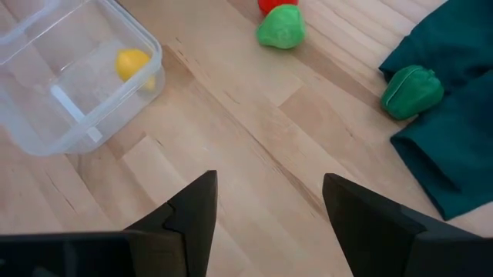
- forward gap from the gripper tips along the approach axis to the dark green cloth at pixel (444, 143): 132 mm
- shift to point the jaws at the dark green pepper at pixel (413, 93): right: 161 mm, up: 12 mm
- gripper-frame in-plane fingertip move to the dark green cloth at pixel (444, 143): right: 184 mm, down: 32 mm
